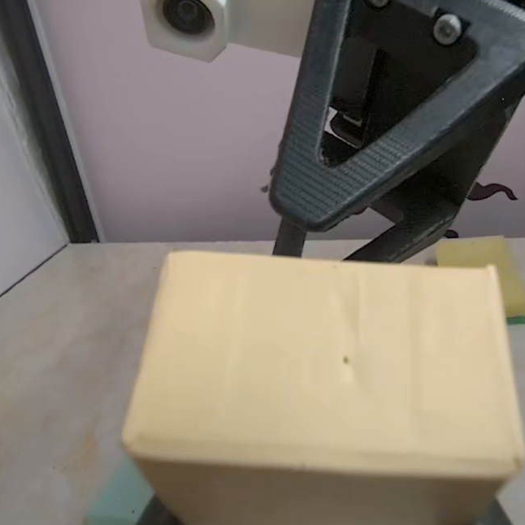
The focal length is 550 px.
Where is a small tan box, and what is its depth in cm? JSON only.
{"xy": [327, 439], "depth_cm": 6.5}
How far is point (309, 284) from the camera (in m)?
0.077
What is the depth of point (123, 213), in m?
0.827
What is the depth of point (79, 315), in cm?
61.0
